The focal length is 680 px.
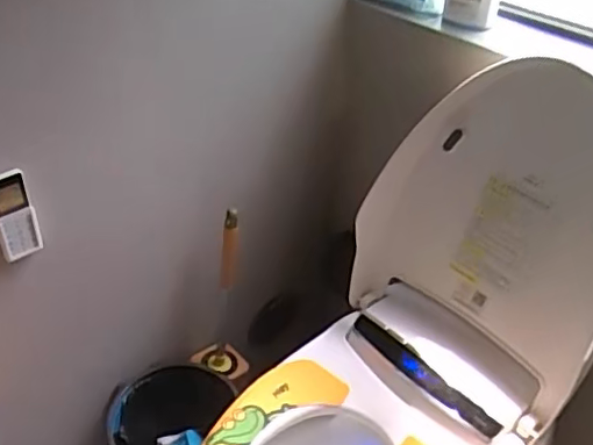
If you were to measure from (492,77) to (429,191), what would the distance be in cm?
21.1

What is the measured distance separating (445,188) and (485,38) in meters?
0.240

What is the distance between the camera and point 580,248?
989mm

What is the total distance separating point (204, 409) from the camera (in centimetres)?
133.0

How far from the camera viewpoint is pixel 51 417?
1279 millimetres

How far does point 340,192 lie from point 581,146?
67.0 centimetres

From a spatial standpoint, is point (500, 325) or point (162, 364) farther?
point (162, 364)

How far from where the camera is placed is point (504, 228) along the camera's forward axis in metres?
1.066

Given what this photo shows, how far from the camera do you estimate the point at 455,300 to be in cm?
111.8

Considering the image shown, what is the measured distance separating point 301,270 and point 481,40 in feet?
2.340

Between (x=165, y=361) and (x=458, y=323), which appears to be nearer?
(x=458, y=323)

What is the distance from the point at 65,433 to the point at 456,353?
0.751 m

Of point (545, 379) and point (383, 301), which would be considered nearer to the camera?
point (545, 379)

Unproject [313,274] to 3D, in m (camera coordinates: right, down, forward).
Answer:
(0.037, 0.121, 1.606)

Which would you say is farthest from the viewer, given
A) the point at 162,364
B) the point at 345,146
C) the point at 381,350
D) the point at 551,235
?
the point at 345,146

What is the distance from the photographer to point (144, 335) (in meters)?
1.296

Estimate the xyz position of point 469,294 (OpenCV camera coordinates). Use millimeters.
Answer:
(269, 112, 1107)

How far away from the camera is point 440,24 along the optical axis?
3.637 ft

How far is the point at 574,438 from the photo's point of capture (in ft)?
4.169

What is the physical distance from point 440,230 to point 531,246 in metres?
0.146

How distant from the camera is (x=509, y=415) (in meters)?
1.053

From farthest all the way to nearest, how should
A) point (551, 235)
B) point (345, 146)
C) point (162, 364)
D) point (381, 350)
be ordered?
point (345, 146)
point (162, 364)
point (381, 350)
point (551, 235)

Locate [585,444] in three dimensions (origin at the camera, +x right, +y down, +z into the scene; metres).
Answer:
(0.502, 0.387, 1.266)
